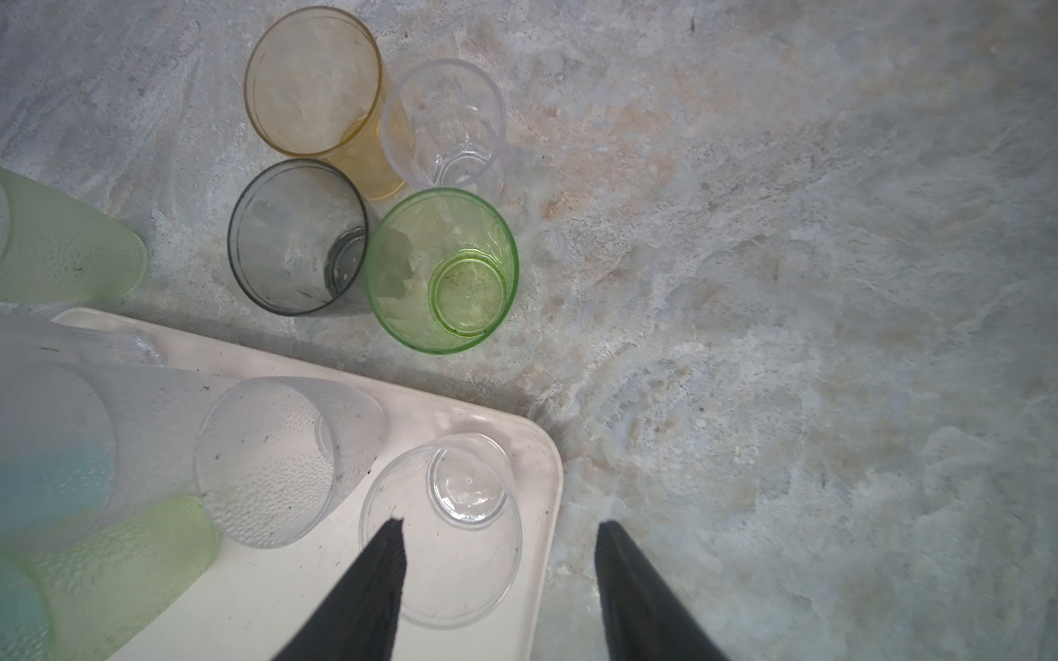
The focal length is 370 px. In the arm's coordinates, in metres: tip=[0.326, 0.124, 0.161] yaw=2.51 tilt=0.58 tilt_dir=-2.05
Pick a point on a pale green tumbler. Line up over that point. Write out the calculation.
Pale green tumbler: pixel (71, 255)
Where the gripper would land: (520, 438)
Offset right in the picture: about -0.270 m
Offset up in the picture: about 0.107 m
Picture right, in the arm's axes = (cos(yaw), sin(yaw)) = (cos(2.51), sin(2.51)) = (-0.807, 0.590)
Picture up, in the arm's axes = (-sin(yaw), cos(yaw)) = (-0.590, -0.807)
Move = offset right * picture right + offset up * picture up = -0.270 * (-0.807, 0.590) + 0.107 * (-0.590, -0.807) = (0.155, -0.246) m
New position = tip + move = (0.326, 0.124) + (0.155, -0.246) = (0.481, -0.122) m
Distance to move = sqrt(0.155^2 + (-0.246)^2) = 0.291 m
Already lined up (within 0.02 m)? 0.291 >= 0.02, so no
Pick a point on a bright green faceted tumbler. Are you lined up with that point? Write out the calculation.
Bright green faceted tumbler: pixel (442, 253)
Where the gripper would land: (520, 438)
Offset right in the picture: about -0.049 m
Offset up in the picture: about 0.111 m
Picture right, in the arm's axes = (cos(yaw), sin(yaw)) = (cos(2.51), sin(2.51)) = (-0.807, 0.590)
Picture up, in the arm's axes = (-sin(yaw), cos(yaw)) = (-0.590, -0.807)
Move = offset right * picture right + offset up * picture up = -0.049 * (-0.807, 0.590) + 0.111 * (-0.590, -0.807) = (-0.026, -0.118) m
New position = tip + move = (0.326, 0.124) + (-0.026, -0.118) = (0.300, 0.006) m
Distance to move = sqrt((-0.026)^2 + (-0.118)^2) = 0.121 m
Lined up (within 0.02 m)? 0.121 >= 0.02, so no
